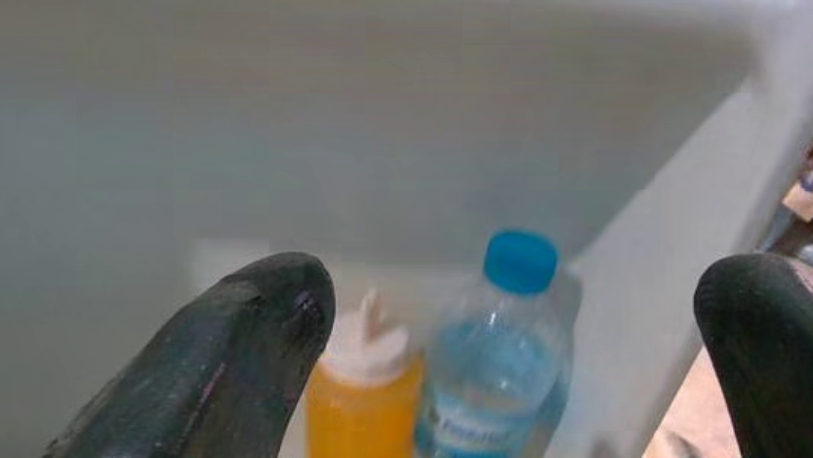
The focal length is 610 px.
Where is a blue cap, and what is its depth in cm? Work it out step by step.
Position in the image: (520, 262)
Edge pixels: (487, 254), (554, 270)
Span in pixels = sqrt((554 - 487)**2 + (270 - 254)**2) = 69 px
Physical span ~ 2.5 cm
Distance = focal length * physical span / span in pixels = 610 * 2.5 / 69 = 22.1 cm
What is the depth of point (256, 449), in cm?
7.6
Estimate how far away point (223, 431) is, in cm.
6.5
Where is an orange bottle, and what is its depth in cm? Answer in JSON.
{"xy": [366, 378], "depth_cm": 23.9}
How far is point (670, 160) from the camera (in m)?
0.193
